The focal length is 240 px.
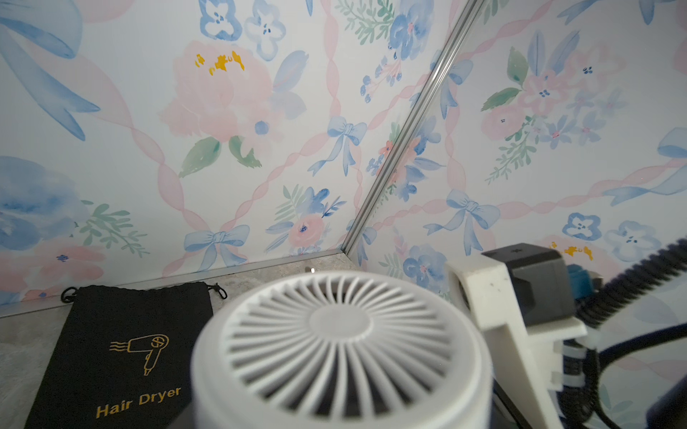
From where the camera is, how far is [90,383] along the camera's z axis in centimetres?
31.7

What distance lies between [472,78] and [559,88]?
0.645ft

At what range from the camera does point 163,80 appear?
1.144 feet

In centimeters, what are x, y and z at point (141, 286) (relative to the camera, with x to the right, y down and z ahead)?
(-38.8, 12.5, 47.2)

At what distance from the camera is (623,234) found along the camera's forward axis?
0.48 metres

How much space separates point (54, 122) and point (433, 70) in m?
0.82

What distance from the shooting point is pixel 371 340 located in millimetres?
66

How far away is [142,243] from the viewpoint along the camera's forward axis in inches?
17.60

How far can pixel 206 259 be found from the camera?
1.841 ft

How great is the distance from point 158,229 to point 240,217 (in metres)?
0.16

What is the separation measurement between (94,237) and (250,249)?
0.985 ft

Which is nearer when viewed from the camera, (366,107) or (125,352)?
(125,352)

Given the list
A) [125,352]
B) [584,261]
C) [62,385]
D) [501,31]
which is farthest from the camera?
[501,31]

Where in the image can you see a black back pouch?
(122,353)

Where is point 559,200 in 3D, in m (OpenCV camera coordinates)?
(0.506, -0.039, 0.549)

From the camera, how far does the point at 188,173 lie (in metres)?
0.44

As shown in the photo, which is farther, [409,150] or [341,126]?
[409,150]

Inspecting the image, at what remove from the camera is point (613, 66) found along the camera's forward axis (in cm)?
48.8
